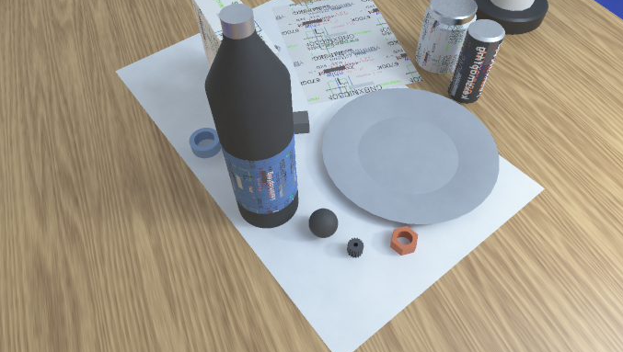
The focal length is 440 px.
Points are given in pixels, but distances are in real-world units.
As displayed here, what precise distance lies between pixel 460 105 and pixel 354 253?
12.72 inches

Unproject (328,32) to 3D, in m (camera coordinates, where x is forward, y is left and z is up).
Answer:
(0.863, -0.033, 0.283)

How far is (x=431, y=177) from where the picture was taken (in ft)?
2.139

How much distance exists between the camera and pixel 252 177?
51.1 centimetres

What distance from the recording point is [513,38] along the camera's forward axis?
847mm

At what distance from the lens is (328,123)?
70.2 cm

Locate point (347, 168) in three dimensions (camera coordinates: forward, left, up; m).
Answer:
(0.655, -0.054, 0.011)

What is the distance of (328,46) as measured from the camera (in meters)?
0.838

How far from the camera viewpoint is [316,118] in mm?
730

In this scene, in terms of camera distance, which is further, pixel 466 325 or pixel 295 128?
pixel 295 128

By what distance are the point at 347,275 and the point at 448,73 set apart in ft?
1.400

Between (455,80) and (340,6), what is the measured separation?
326 millimetres

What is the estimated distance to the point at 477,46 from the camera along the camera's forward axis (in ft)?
2.134

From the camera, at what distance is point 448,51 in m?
0.742

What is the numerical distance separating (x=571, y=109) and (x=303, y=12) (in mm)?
531
